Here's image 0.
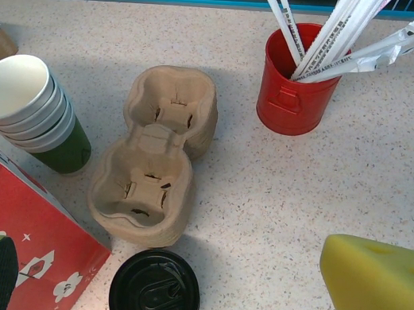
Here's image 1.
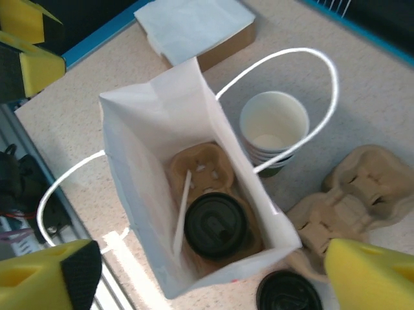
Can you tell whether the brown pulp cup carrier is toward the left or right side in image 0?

left

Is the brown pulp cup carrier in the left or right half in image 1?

right

